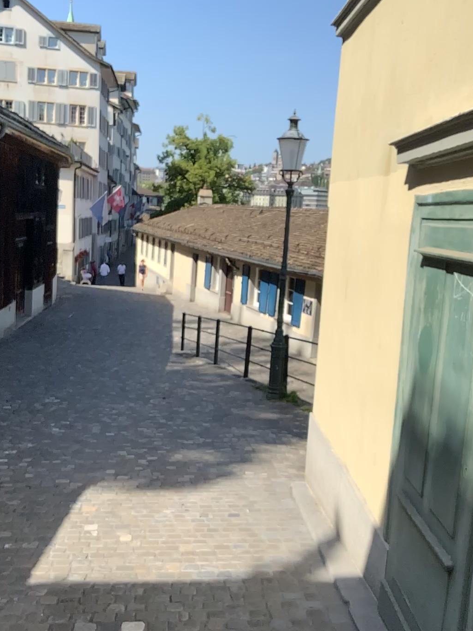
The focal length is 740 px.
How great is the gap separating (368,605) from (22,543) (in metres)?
2.05

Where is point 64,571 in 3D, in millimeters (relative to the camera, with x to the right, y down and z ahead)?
(-931, 1385, 3991)

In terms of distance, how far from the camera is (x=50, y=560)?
13.5 feet

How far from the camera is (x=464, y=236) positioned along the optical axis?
267 cm

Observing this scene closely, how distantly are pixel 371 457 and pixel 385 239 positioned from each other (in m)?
1.18

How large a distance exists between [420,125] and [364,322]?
138cm

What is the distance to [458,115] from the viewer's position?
273 cm

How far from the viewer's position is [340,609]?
357 centimetres

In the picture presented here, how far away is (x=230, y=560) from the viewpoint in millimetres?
4210

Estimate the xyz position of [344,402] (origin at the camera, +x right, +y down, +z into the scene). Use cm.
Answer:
(68, 55, 465)

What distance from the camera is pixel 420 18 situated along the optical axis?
3577mm

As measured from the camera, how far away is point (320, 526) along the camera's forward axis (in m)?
4.76

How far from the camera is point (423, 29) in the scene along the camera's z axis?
349 centimetres

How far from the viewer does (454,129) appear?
2768 millimetres

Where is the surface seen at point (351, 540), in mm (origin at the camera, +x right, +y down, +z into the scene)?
(654, 1283, 4186)
